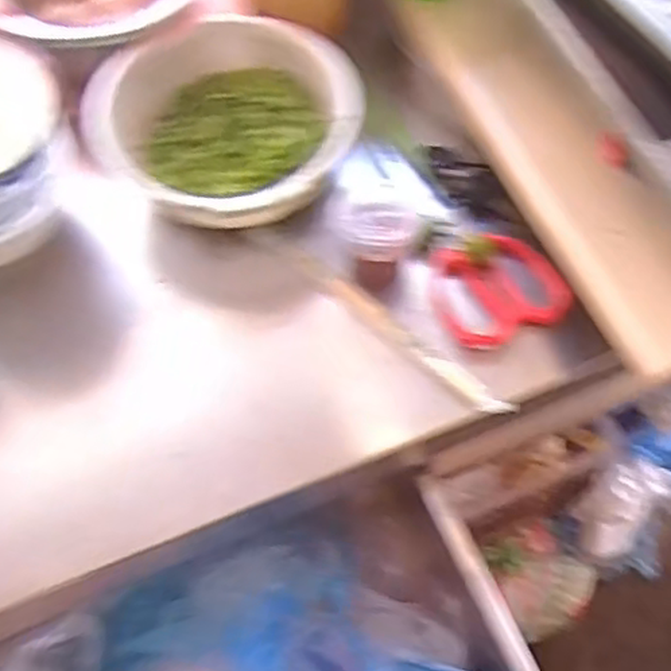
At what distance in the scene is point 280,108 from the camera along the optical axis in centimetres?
67.8

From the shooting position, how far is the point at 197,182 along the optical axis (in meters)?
0.64

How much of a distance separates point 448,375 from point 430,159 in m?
0.20

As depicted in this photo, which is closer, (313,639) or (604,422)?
(313,639)

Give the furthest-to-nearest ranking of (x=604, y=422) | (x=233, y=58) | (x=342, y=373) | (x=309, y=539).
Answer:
(x=604, y=422) → (x=342, y=373) → (x=233, y=58) → (x=309, y=539)

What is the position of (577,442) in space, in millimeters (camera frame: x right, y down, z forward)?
(315, 139, 985)

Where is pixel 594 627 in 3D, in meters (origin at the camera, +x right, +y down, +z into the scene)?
(0.433, 0.487, 1.242)

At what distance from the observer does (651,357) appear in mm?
508

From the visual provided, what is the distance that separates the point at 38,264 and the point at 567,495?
0.83 meters

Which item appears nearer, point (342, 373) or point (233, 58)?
point (233, 58)

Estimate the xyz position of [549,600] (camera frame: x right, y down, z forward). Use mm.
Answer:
(333, 412, 1164)

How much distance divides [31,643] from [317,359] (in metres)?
0.42

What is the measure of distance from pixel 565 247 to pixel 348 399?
39.4 centimetres

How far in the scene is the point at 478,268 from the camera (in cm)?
59.7

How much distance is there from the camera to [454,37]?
2.222ft

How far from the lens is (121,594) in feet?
1.93

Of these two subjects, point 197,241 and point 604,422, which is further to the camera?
point 604,422

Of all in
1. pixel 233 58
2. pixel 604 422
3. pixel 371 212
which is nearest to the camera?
pixel 371 212

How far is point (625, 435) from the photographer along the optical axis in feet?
3.34

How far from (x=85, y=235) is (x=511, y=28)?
395 millimetres

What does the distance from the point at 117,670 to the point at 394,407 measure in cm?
42.4

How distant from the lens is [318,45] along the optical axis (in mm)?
614

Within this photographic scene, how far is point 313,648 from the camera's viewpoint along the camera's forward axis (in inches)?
23.82
